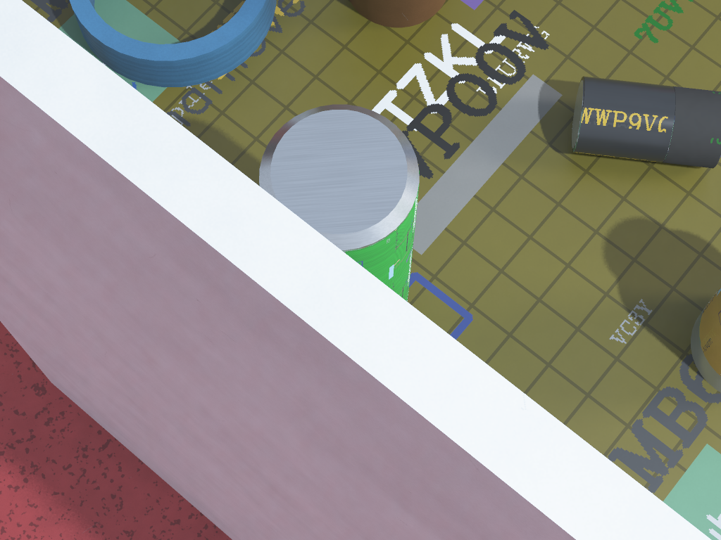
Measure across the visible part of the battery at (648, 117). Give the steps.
True size ~ 3.2 cm
Edge pixels: (644, 159), (652, 84)
Apparent size = sqrt((652 - 644)**2 + (159 - 84)**2) = 75 px
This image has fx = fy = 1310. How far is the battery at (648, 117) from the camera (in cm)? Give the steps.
Distance from the camera = focal length * true size / apparent size = 1310 * 3.2 / 75 = 55.9 cm
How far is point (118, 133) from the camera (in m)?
0.34
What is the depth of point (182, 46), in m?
0.57
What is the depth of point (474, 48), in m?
0.60
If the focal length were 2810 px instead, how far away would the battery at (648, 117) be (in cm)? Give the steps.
Distance from the camera = focal length * true size / apparent size = 2810 * 3.2 / 75 = 119.9 cm
